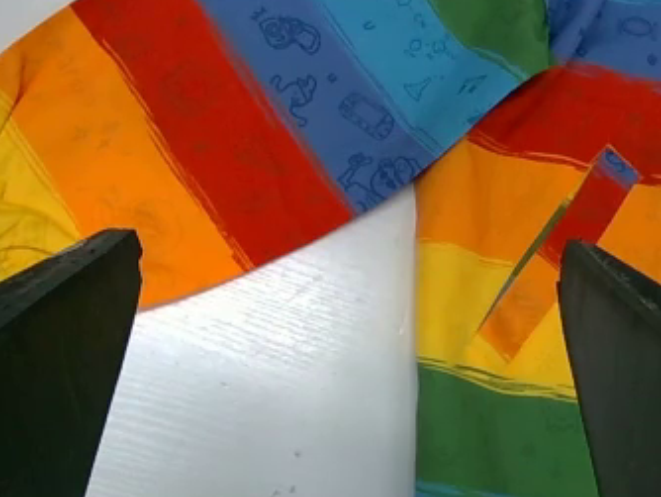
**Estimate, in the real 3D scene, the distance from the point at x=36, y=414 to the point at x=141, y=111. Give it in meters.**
0.294

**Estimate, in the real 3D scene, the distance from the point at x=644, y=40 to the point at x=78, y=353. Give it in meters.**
0.382

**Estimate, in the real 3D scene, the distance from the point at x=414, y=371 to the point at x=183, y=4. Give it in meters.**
0.220

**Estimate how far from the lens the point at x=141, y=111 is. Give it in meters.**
0.387

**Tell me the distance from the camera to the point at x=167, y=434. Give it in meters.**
0.370

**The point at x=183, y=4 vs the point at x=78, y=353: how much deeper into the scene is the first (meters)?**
0.271

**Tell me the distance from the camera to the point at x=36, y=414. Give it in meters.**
0.113

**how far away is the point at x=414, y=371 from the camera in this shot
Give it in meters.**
0.381

